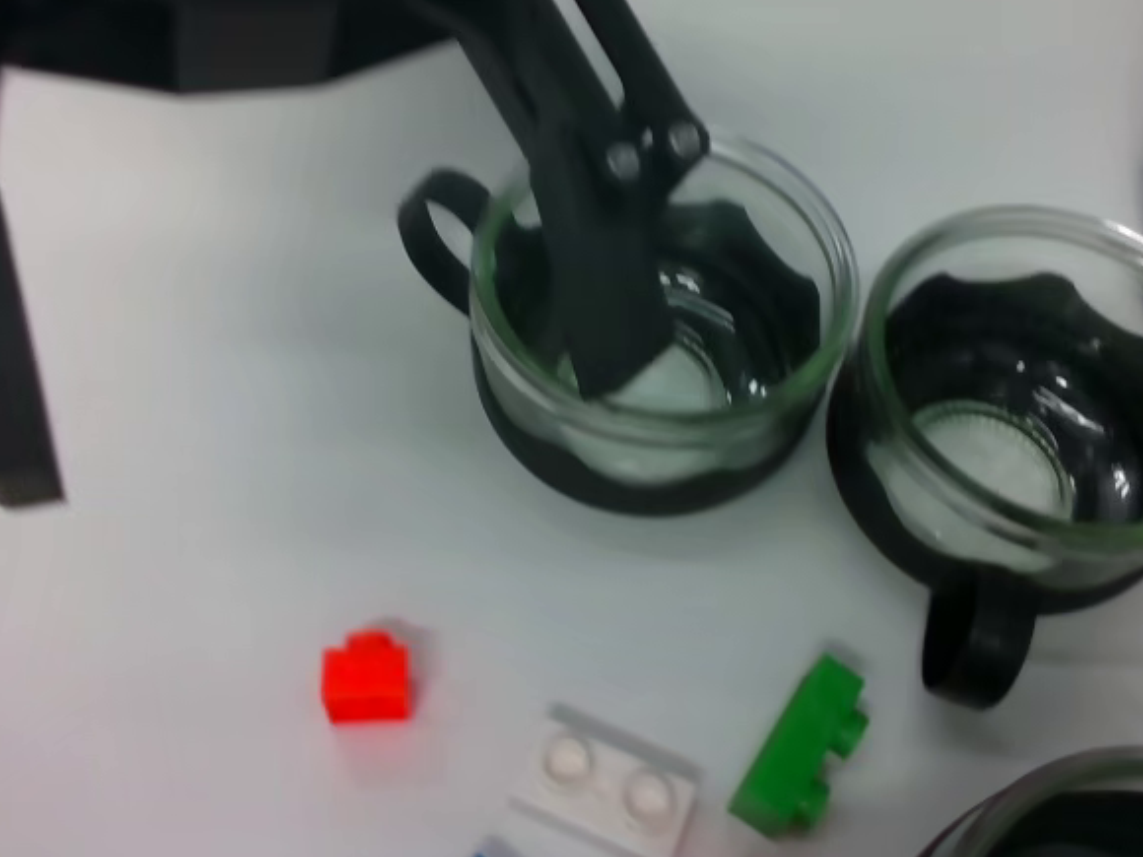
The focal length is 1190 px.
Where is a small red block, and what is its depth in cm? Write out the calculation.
Position in the image: (367, 686)
Endpoints: (321, 678), (409, 674)
Apparent size = √((409 - 321)² + (678 - 674)²) = 88 px
True size ≈ 1.6 cm
Distance from the camera = focal length · true size / apparent size = 1190 · 1.6 / 88 = 21.6 cm
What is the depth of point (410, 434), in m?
0.261
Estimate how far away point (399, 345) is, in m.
0.272
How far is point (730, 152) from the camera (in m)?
0.250
